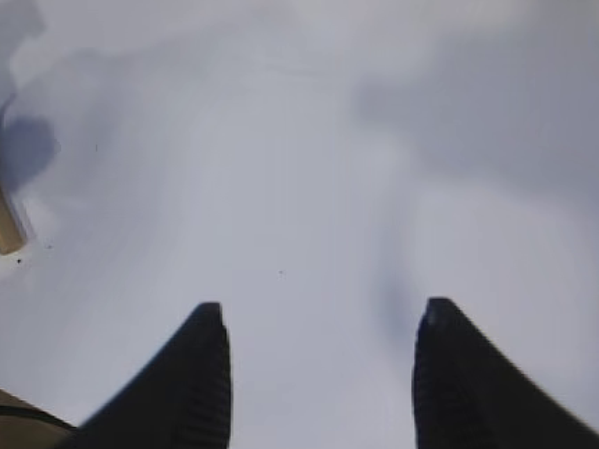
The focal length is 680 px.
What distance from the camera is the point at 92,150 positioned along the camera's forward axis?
366 millimetres

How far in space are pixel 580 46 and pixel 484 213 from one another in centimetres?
8.5

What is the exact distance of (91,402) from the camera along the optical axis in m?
0.366

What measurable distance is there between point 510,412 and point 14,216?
348 millimetres

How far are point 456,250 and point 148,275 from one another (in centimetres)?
15.7

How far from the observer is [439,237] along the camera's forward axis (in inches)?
12.35

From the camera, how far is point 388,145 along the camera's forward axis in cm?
32.1

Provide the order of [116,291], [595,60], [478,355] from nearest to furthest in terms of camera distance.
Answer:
[478,355] → [595,60] → [116,291]

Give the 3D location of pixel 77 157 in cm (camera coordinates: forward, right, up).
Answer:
(36.9, -11.9, 3.6)

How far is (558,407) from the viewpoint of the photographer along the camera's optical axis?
0.085 meters

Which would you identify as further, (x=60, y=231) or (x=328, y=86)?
(x=60, y=231)

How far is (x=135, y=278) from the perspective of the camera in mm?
359

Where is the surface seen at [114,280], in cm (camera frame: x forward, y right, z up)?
(36.2, -9.6, -2.9)

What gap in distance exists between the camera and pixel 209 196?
0.347 meters

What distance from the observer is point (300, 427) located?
1.094ft

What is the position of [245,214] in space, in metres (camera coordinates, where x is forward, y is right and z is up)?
(0.341, -0.027, 0.005)

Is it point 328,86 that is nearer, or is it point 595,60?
point 595,60

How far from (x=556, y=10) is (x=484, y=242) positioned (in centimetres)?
10.9

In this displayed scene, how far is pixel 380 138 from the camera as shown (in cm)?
32.2

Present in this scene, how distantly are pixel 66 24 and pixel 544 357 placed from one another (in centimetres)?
29.6

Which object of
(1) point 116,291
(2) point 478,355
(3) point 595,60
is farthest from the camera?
(1) point 116,291
